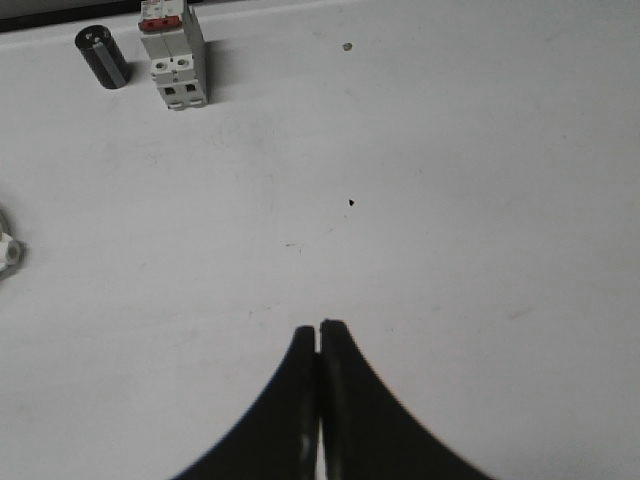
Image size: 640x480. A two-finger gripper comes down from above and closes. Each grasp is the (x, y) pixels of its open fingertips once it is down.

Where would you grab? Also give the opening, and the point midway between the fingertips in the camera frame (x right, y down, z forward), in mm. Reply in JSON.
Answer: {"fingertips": [[80, 77], [135, 52]], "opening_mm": 52, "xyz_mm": [-186, -146, 442]}

